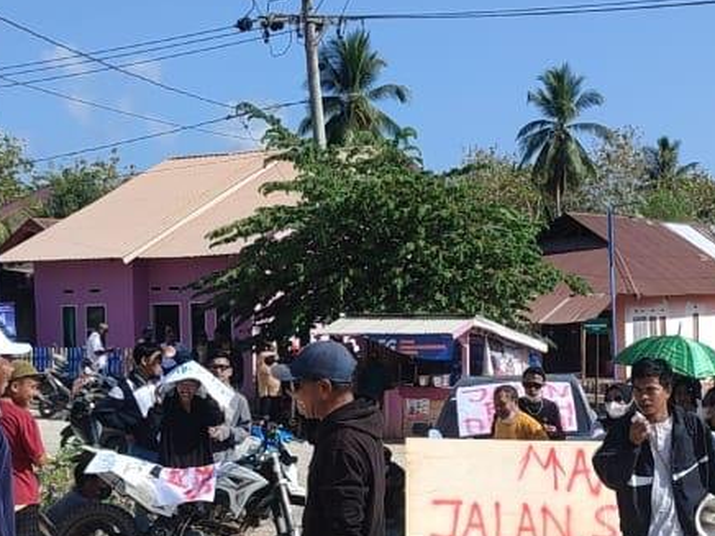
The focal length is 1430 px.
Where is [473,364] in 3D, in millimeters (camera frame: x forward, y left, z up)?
(20947, -1700, -1424)

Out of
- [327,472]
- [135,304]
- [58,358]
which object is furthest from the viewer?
[135,304]

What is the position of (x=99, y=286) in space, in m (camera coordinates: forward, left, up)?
(39.91, 6.82, -0.52)

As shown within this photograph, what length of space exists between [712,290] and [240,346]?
688 inches

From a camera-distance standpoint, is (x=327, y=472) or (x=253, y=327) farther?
(x=253, y=327)

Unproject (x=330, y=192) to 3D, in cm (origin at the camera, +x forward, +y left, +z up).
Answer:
(2349, 40, 121)

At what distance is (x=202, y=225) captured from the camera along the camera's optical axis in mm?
38650

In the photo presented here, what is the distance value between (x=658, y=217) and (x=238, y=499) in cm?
5271

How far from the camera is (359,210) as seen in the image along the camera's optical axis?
76.2ft

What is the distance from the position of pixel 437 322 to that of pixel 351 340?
1214 millimetres

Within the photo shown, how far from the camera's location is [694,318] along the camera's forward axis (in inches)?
1611

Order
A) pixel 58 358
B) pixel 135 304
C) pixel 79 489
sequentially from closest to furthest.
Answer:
pixel 79 489 → pixel 58 358 → pixel 135 304

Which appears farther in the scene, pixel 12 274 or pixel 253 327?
pixel 12 274

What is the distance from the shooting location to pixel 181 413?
11072 mm

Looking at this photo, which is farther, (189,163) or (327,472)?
(189,163)

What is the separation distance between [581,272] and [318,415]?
33386mm

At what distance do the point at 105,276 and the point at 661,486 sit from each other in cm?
3429

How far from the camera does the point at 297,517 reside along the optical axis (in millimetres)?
9975

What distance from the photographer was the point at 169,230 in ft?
127

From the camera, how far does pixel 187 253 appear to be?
121 ft

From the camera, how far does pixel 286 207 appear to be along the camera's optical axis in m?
24.8

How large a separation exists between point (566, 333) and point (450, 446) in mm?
30152

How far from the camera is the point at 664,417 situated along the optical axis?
6.45 meters
